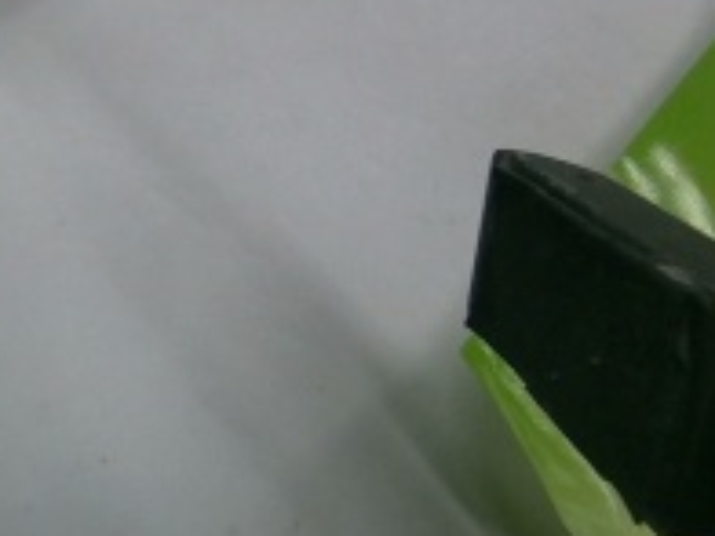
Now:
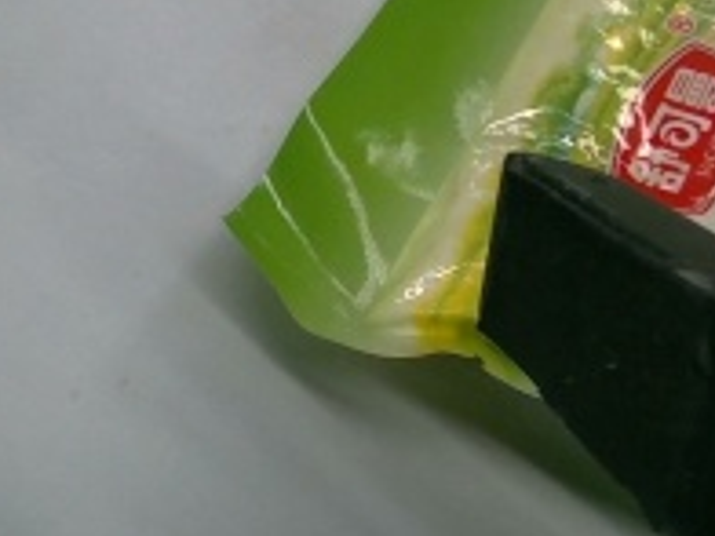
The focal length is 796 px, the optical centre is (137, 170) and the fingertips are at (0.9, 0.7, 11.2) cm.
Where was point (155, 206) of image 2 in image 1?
[348, 304]
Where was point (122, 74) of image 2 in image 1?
[315, 127]
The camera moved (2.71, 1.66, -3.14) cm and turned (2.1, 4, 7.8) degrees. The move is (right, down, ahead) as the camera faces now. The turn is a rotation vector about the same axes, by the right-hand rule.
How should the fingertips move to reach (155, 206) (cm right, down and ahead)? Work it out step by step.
In image 1: (348, 304)
Lens distortion: small
With the camera's turn undone = (348, 304) rotated by (-2.1, -4, -7.8) degrees = (309, 306)
Parallax in x = 309 − 155 = 154 px
Pixels from centre = 309 − 137 = 172 px
Depth = (focal length × move right − pixels from centre × move ahead) / parallax = (796 × 2.71 − 172 × (-3.14)) / 154 = (2157.16 − (-540.08)) / 154 = 2697.24 / 154 = 17.5 cm
Right of the camera = (x − centre x) × depth / focal length = (155 − 137) × 17.5 / 796 = 0.4 cm
Down from the camera = (y − centre y) × depth / focal length = (206 − 170) × 17.5 / 796 = 0.8 cm
From the fingertips = (right, down, depth) − fingertips = (0.4, 0.8, 17.5) − (0.9, 0.7, 11.2) = (-0.5, 0.1, 6.3) cm
If I closed now, would that point be between the fingertips? no
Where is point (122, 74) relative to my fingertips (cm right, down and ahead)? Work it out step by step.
In image 1: (315, 127)
Lens distortion: small
With the camera's turn undone = (315, 127) rotated by (-2.1, -4, -7.8) degrees = (252, 137)
Parallax in x = 252 − 122 = 130 px
Pixels from centre = 252 − 137 = 115 px
Depth = (focal length × move right − pixels from centre × move ahead) / parallax = (796 × 2.71 − 115 × (-3.14)) / 130 = (2157.16 − (-361.1)) / 130 = 2518.26 / 130 = 19.4 cm
Right of the camera = (x − centre x) × depth / focal length = (122 − 137) × 19.4 / 796 = -0.4 cm
Down from the camera = (y − centre y) × depth / focal length = (74 − 170) × 19.4 / 796 = -2.3 cm
From the fingertips = (right, down, depth) − fingertips = (-0.4, -2.3, 19.4) − (0.9, 0.7, 11.2) = (-1.3, -3.0, 8.2) cm
If I closed now, would that point be between the fingertips? no
